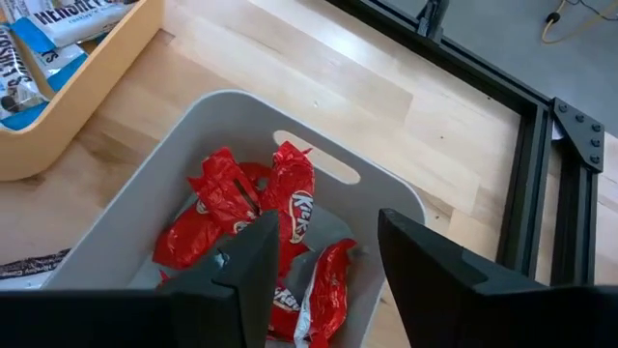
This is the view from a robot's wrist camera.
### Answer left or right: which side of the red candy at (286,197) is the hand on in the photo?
right

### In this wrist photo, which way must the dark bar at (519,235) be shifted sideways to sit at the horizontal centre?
left

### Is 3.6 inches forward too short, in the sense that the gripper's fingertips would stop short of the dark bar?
Yes

